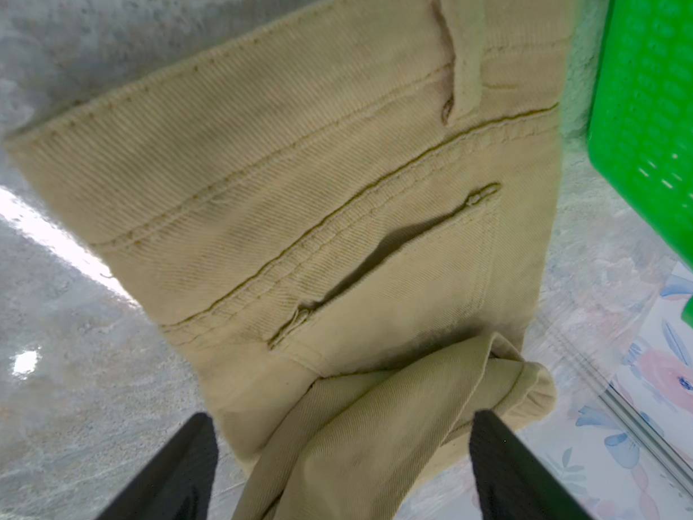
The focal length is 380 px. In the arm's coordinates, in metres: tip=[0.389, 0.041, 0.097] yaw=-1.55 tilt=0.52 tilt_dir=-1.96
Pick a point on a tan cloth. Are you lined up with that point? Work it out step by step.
Tan cloth: pixel (308, 190)
Spot straight below the gripper: (272, 272)
Gap right in the image ≈ 0.017 m
Gap up in the image ≈ 0.027 m
Image right, in the arm's axes = (cos(yaw), sin(yaw)) = (cos(-1.55), sin(-1.55)) = (0.021, -1.000)
Image up, in the arm's axes = (-sin(yaw), cos(yaw)) = (1.000, 0.021)
Move = gap right * image right + gap up * image up = 0.017 * (0.021, -1.000) + 0.027 * (1.000, 0.021) = (0.027, -0.016) m
Goal = tip + move = (0.389, 0.041) + (0.027, -0.016) = (0.416, 0.025) m
Distance to move = sqrt(0.027^2 + (-0.016)^2) = 0.031 m
Lined up (within 0.02 m)? 0.031 >= 0.02, so no
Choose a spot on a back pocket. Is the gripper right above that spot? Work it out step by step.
Back pocket: pixel (403, 308)
Spot straight below the gripper: (272, 272)
Gap right in the image ≈ 0.063 m
Gap up in the image ≈ -0.056 m
Image right, in the arm's axes = (cos(yaw), sin(yaw)) = (cos(-1.55), sin(-1.55)) = (0.021, -1.000)
Image up, in the arm's axes = (-sin(yaw), cos(yaw)) = (1.000, 0.021)
Move = gap right * image right + gap up * image up = 0.063 * (0.021, -1.000) + (-0.056) * (1.000, 0.021) = (-0.055, -0.064) m
Goal = tip + move = (0.389, 0.041) + (-0.055, -0.064) = (0.334, -0.023) m
Distance to move = sqrt((-0.055)^2 + (-0.064)^2) = 0.084 m
Lined up (within 0.02 m)? 0.084 >= 0.02, so no
